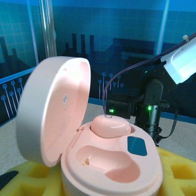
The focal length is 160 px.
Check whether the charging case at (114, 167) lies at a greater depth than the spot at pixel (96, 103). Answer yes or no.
no

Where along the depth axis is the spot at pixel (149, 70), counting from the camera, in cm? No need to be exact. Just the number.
31

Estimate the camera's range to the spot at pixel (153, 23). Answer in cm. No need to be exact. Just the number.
58

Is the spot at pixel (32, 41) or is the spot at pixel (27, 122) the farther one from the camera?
spot at pixel (32, 41)

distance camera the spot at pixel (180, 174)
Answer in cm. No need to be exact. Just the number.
7

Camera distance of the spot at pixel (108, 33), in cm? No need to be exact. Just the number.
66

